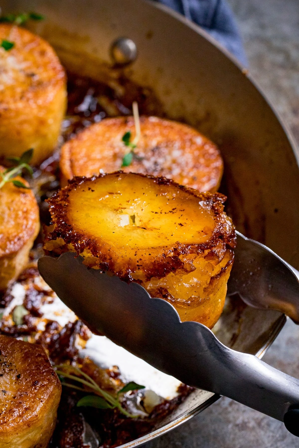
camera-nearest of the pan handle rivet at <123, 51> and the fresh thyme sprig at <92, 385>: The fresh thyme sprig.
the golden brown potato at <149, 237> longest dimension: 5.5 cm.
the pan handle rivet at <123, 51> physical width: 1.2 cm.
